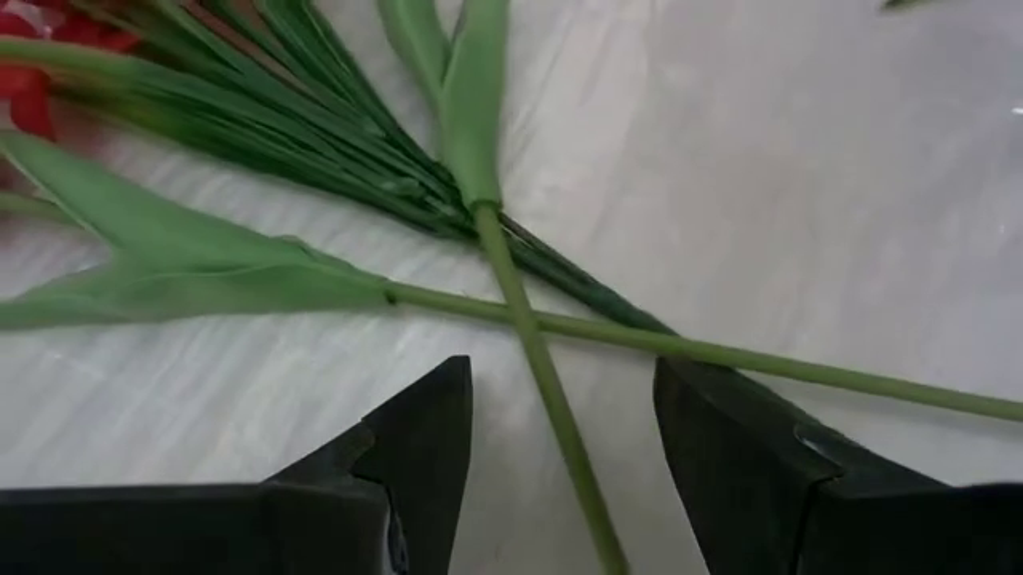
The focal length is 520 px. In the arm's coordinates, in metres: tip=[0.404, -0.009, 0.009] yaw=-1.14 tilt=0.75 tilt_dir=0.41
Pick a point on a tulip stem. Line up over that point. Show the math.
Tulip stem: at (536, 360)
Spot straight below the gripper: (562, 388)
Error right in the picture ~ -0.005 m
Error up in the picture ~ 0.006 m
Picture right, in the arm's axes = (cos(yaw), sin(yaw)) = (cos(-1.14), sin(-1.14)) = (0.418, -0.909)
Picture up, in the arm's axes = (-sin(yaw), cos(yaw)) = (0.909, 0.418)
Move = error right * picture right + error up * picture up = -0.005 * (0.418, -0.909) + 0.006 * (0.909, 0.418) = (0.003, 0.007) m
Goal = tip + move = (0.404, -0.009) + (0.003, 0.007) = (0.407, -0.002) m
Length of the move = sqrt(0.003**2 + 0.007**2) = 0.008 m
Lined up before the move (within 0.02 m)? 0.008 < 0.02, so yes
